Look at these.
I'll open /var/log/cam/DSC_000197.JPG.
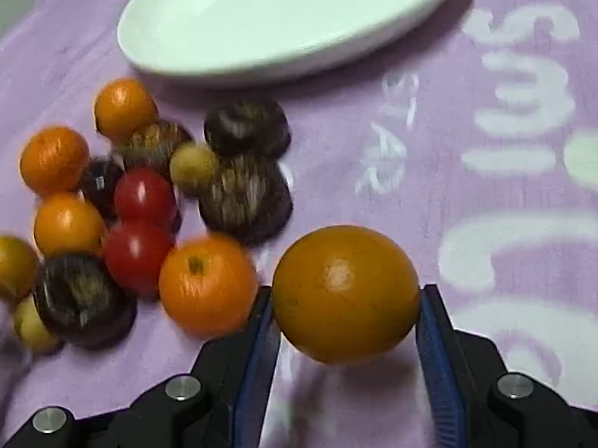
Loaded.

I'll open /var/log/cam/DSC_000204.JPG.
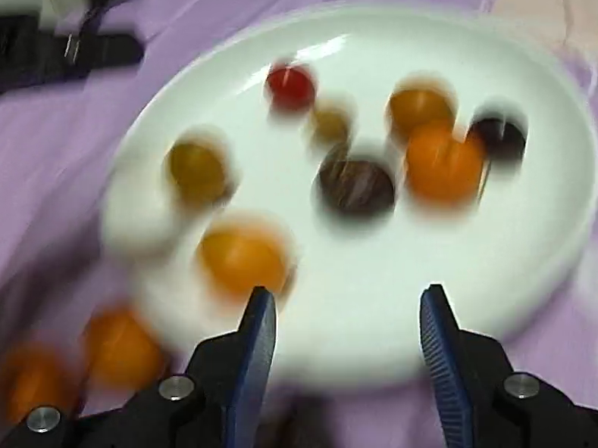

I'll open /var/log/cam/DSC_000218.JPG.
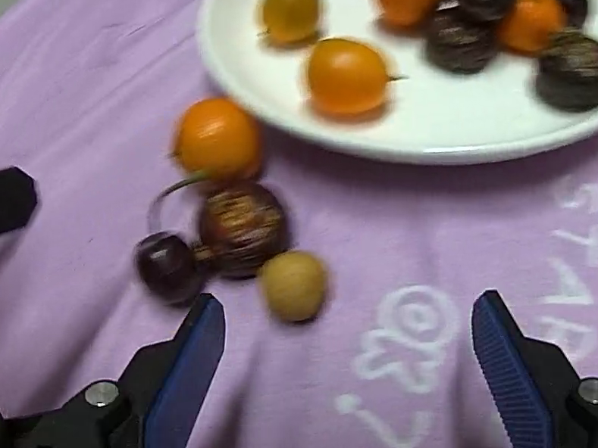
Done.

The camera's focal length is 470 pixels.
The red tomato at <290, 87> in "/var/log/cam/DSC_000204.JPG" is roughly three centimetres across.
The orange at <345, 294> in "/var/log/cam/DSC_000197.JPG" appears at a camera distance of ten centimetres.
